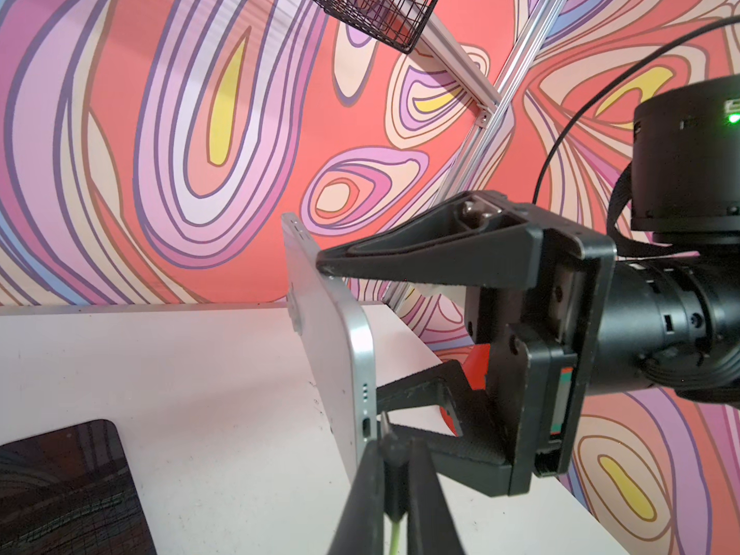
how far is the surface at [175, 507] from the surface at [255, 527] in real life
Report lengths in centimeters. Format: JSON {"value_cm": 6.2}
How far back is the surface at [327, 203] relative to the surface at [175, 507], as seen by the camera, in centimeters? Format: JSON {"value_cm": 30.0}
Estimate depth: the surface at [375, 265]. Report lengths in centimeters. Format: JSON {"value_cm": 12.5}
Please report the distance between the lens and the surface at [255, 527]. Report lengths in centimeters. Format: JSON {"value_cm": 29.3}
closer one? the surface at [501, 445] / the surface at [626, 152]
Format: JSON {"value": "surface at [501, 445]"}
